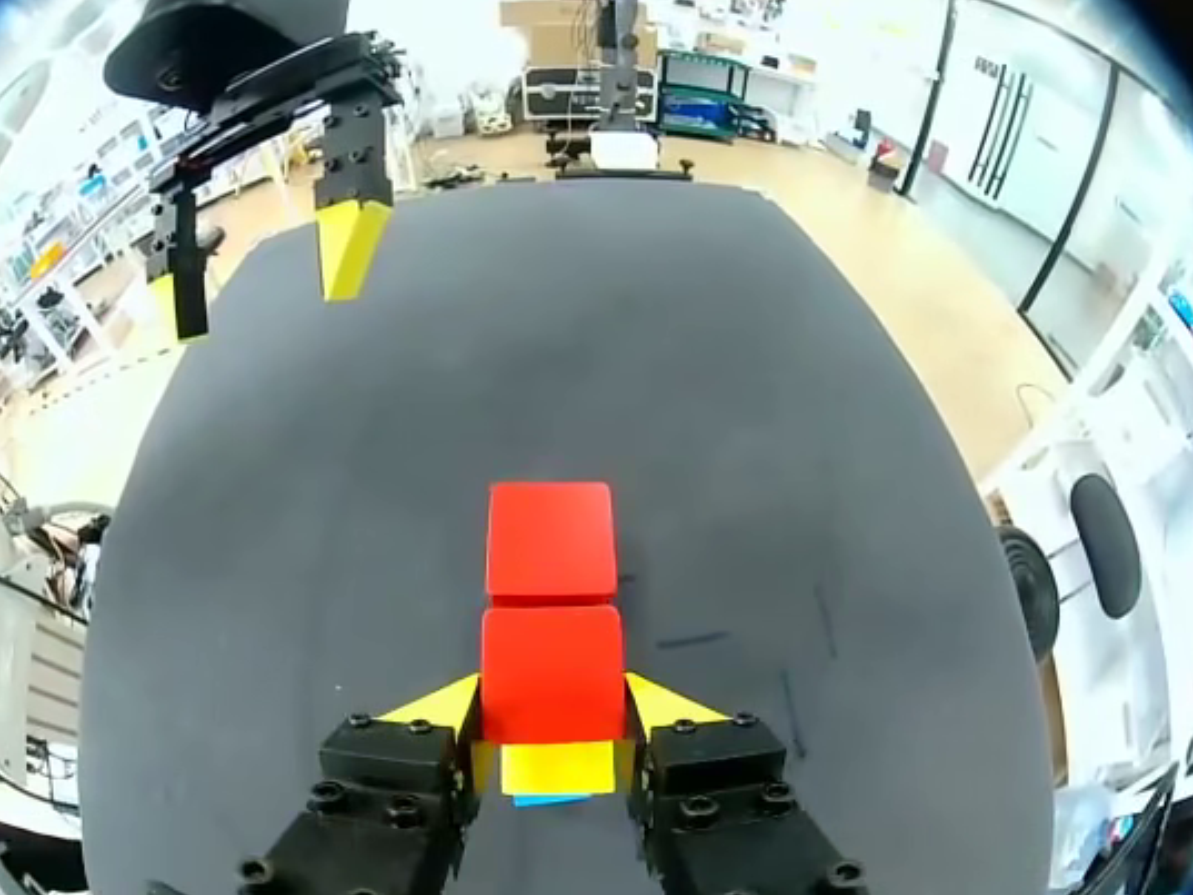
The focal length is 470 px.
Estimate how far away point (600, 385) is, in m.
0.292
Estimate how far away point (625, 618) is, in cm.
22.0
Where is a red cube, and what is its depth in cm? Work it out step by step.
Location: (552, 660)
Opposite edges: (480, 675), (623, 675)
Size in the image = 623 - 480 = 143 px
Actual size ≈ 2.9 cm
Distance from the camera = focal length * actual size / size in the image = 470 * 2.9 / 143 = 9.5 cm
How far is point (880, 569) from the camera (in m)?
0.227
